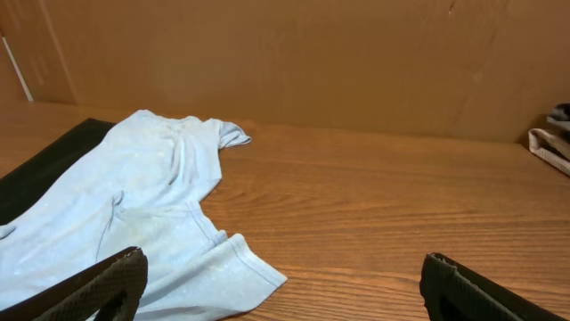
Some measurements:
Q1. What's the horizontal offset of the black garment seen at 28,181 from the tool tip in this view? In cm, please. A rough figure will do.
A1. 33 centimetres left.

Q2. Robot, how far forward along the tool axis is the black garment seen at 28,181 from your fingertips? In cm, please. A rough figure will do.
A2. Roughly 24 centimetres.

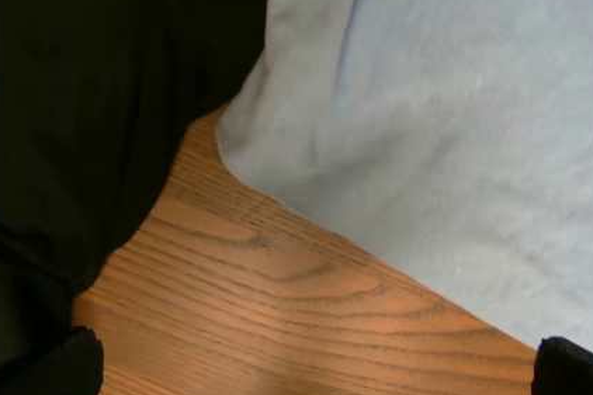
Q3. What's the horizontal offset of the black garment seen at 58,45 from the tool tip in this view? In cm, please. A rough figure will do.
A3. 11 centimetres left.

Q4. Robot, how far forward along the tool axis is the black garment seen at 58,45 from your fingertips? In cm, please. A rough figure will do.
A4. Roughly 14 centimetres.

